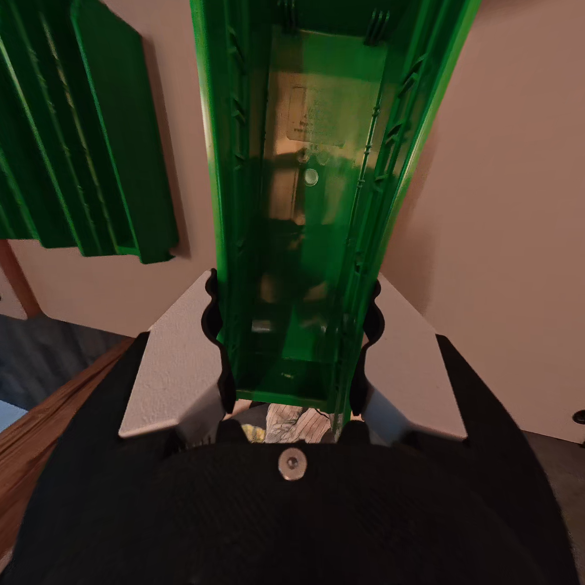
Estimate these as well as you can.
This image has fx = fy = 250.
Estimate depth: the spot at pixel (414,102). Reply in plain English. The spot at pixel (414,102) is at a depth of 10.8 centimetres.
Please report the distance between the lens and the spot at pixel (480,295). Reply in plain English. As far as I can tell, the spot at pixel (480,295) is 35.7 centimetres from the camera.
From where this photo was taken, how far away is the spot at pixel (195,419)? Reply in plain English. The z-distance from the camera to the spot at pixel (195,419) is 6.5 centimetres.
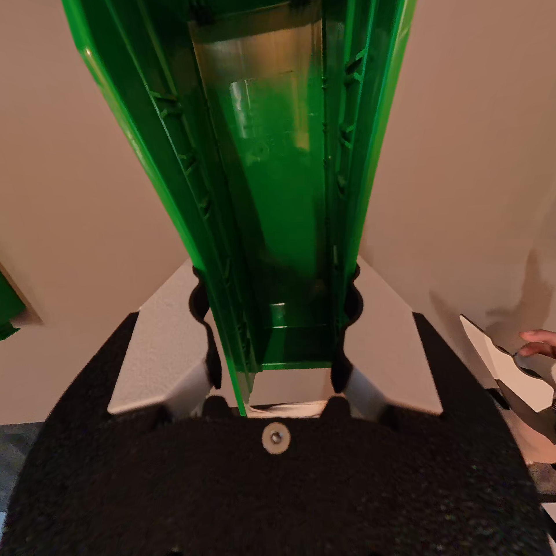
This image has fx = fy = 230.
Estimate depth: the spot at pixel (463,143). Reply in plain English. The spot at pixel (463,143) is at a depth of 24.9 centimetres.
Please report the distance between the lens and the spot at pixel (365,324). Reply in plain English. As far as I can tell, the spot at pixel (365,324) is 8.4 centimetres from the camera.
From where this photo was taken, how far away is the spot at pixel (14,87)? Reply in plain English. The z-distance from the camera to the spot at pixel (14,87) is 23.8 centimetres.
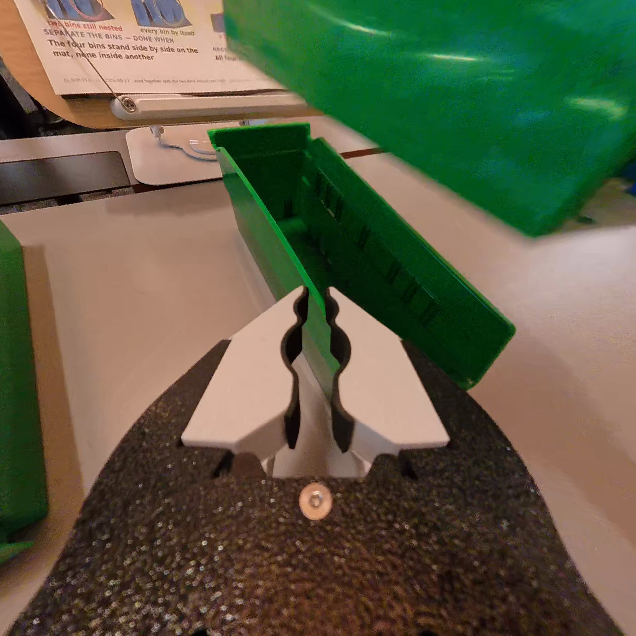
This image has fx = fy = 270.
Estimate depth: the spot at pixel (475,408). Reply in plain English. The spot at pixel (475,408) is at a depth of 7.2 centimetres.
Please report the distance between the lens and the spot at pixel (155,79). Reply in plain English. As far as I can tell, the spot at pixel (155,79) is 25.3 centimetres from the camera.
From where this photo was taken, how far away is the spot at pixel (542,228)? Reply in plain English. The z-distance from the camera to the spot at pixel (542,228) is 7.5 centimetres.
